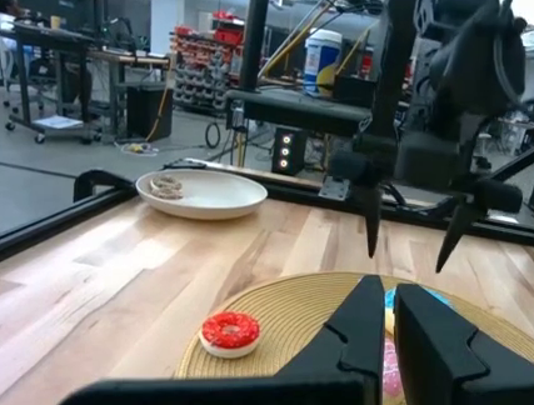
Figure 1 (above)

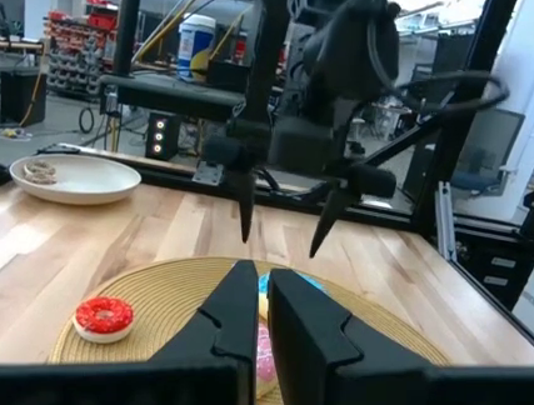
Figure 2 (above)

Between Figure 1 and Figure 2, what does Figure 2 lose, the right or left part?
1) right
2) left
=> 2
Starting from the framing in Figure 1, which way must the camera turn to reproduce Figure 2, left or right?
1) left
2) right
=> 2
